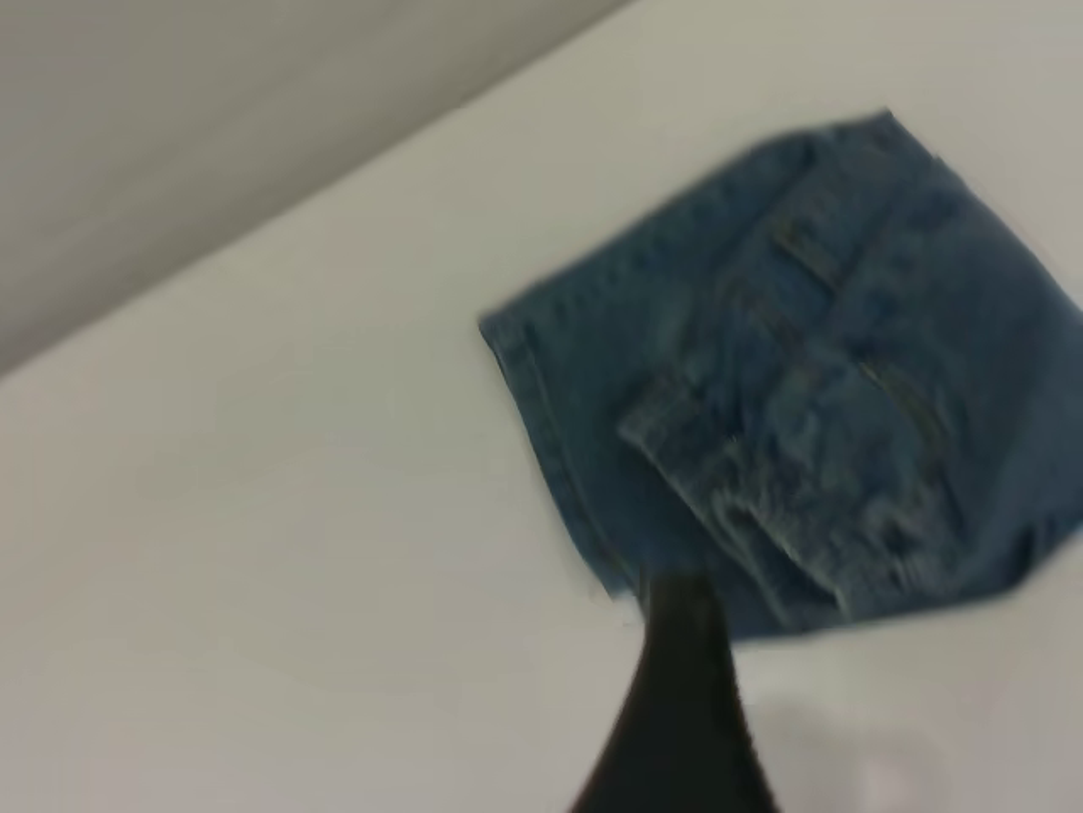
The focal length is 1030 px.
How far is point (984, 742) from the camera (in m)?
0.53
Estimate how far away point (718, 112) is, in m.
0.64
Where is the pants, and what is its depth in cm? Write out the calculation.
Pixel: (813, 388)
Opposite edges: (582, 555), (1043, 267)
Size in the image = √((1043 - 582)² + (555 - 267)²) = 544 px
Real size ≈ 28.5 cm
Distance from the camera = focal length · real size / size in the image = 1030 · 28.5 / 544 = 54.0 cm
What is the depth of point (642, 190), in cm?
62.9
